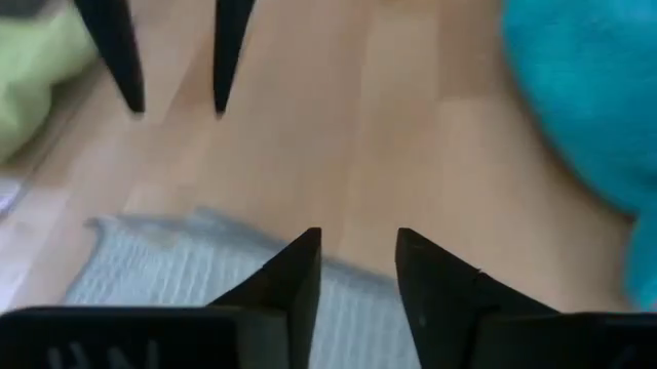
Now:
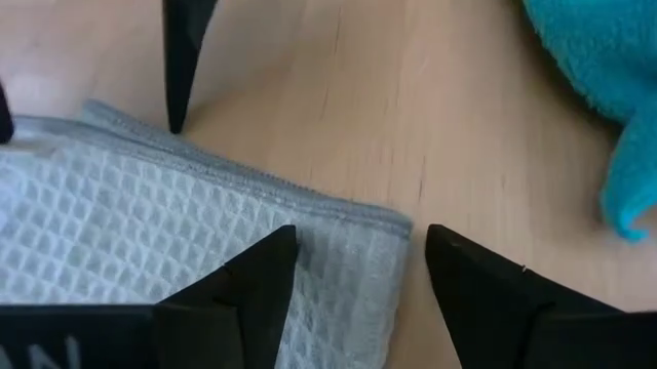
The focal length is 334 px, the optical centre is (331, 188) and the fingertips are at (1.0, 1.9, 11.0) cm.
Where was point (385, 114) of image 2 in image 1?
[430, 206]
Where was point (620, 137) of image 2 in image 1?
[634, 226]
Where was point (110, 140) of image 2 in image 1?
[216, 238]
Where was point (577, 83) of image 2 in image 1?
[588, 178]
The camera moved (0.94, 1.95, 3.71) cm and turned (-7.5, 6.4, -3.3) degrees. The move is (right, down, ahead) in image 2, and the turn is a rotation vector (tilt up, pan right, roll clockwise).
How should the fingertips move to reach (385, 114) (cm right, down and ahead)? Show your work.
In image 1: (430, 206)
Lens distortion: small
With the camera's turn undone = (430, 206) rotated by (7.5, -6.4, 3.3) degrees = (391, 167)
Parallax in y = 167 - 114 = 53 px
Pixels from centre = 167 - 188 = -21 px
Depth = (focal length * move down - pixels from centre * move ahead) / parallax = (334 * 1.95 - (-21) * 3.71) / 53 = (651.3 - (-77.91)) / 53 = 729.21 / 53 = 13.8 cm
Right of the camera = (x - centre x) * depth / focal length = (385 - 331) * 13.8 / 334 = 2.2 cm
Down from the camera = (y - centre y) * depth / focal length = (114 - 188) * 13.8 / 334 = -3.1 cm
Offset = (right, down, depth) - fingertips = (2.2, -3.1, 13.8) - (1.0, 1.9, 11.0) = (1.2, -5.0, 2.8) cm
Is that point where the fingertips would close? no
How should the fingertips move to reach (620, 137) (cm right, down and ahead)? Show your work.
In image 1: (634, 226)
Lens distortion: small
With the camera's turn undone = (634, 226) rotated by (7.5, -6.4, 3.3) degrees = (569, 195)
Parallax in y = 195 - 137 = 58 px
Pixels from centre = 195 - 188 = 7 px
Depth = (focal length * move down - pixels from centre * move ahead) / parallax = (334 * 1.95 - 7 * 3.71) / 58 = (651.3 - 25.97) / 58 = 625.33 / 58 = 10.8 cm
Right of the camera: about 9.5 cm
Down from the camera: about -1.7 cm
Offset = (right, down, depth) - fingertips = (9.5, -1.7, 10.8) - (1.0, 1.9, 11.0) = (8.5, -3.6, -0.2) cm
Is that point where the fingertips would close? no
